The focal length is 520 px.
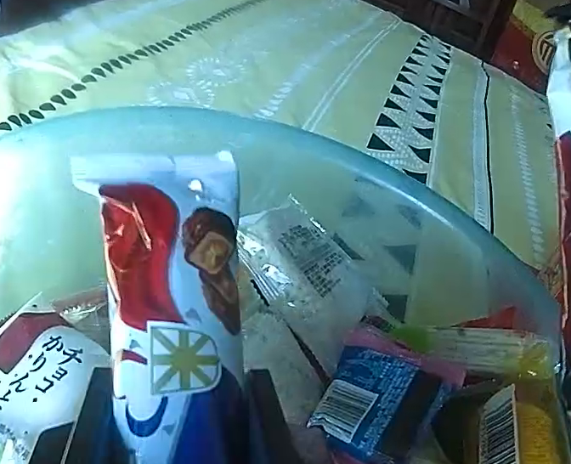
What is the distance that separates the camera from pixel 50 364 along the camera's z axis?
15.8 centimetres

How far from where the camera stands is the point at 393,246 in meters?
0.320

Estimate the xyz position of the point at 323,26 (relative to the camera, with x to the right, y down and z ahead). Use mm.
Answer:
(84, -386, 937)

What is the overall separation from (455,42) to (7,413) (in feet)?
6.601

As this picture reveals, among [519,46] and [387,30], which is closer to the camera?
[387,30]

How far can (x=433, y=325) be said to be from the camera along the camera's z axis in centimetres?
28.5

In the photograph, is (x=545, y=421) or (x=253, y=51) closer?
(x=545, y=421)

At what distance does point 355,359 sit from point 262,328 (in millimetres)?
47

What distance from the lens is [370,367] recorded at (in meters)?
0.224

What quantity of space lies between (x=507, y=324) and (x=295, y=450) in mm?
233

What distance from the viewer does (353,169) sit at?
0.323 m

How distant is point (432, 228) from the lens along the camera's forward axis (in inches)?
12.39

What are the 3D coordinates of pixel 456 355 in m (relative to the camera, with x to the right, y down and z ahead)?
(0.085, 0.058, 0.241)

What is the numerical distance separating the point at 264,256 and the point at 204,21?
626 mm

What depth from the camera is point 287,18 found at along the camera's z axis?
2.980 feet

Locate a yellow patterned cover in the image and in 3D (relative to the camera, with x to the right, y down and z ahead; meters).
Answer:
(352,54), at (0.122, -0.298, 0.851)

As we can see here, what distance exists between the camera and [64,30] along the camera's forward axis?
0.605 m

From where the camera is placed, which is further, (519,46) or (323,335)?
(519,46)

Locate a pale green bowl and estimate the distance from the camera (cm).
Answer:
[454, 224], 31.2 cm
